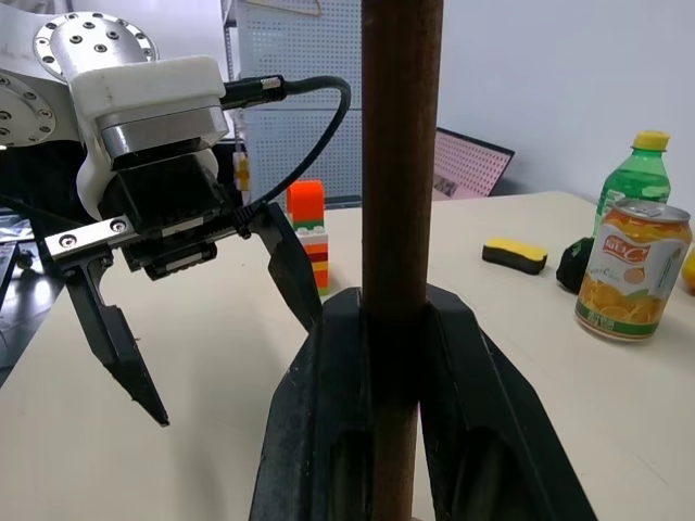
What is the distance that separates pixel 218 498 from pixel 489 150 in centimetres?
89.1

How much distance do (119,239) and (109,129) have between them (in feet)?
0.175

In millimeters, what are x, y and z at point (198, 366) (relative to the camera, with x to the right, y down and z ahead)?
(-110, 80, 326)

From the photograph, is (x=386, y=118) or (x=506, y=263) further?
(x=506, y=263)

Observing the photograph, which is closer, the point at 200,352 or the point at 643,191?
the point at 200,352

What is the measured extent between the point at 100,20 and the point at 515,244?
0.464 m

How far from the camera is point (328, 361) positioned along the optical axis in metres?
0.067

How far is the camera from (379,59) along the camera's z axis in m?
0.066

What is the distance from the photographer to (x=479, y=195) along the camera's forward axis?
92.2 cm

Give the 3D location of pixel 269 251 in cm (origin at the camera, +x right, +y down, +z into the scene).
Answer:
(-3.7, -0.5, 21.8)

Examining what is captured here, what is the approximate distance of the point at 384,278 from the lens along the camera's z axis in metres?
0.077

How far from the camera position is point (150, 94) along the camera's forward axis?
142mm

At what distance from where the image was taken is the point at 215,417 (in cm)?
28.1

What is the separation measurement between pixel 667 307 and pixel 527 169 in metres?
0.515

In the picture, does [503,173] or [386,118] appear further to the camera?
[503,173]

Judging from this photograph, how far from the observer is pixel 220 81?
152 millimetres

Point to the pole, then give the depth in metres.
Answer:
(400, 141), 0.069 metres

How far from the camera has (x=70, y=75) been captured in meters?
0.188
